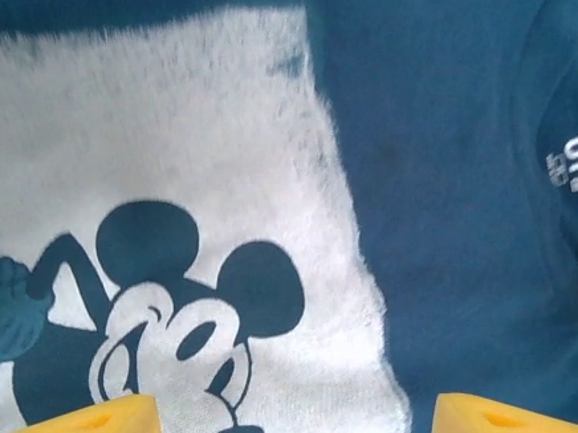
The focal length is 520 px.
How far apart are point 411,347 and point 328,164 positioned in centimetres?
7.5

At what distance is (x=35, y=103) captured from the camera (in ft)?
0.41

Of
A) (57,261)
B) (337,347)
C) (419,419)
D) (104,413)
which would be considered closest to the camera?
(104,413)

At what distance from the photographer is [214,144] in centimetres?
14.6

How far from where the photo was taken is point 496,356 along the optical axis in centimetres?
20.8

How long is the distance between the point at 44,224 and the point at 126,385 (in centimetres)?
4.8

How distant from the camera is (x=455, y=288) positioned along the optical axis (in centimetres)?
19.5

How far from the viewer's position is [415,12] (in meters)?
0.18

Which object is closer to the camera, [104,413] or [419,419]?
[104,413]

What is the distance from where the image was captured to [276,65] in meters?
0.15

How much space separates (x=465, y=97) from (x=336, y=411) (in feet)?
0.40

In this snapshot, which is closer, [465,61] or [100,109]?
[100,109]

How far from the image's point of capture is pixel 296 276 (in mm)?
162

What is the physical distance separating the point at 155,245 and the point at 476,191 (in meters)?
0.12

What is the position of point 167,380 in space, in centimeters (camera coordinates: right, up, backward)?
(-3.4, -4.6, -14.5)

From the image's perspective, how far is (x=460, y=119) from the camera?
18.8cm

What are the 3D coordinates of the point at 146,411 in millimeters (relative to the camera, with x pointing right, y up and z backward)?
(-24, -32, -86)

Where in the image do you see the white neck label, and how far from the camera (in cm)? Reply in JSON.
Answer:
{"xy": [574, 164], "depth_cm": 22.5}
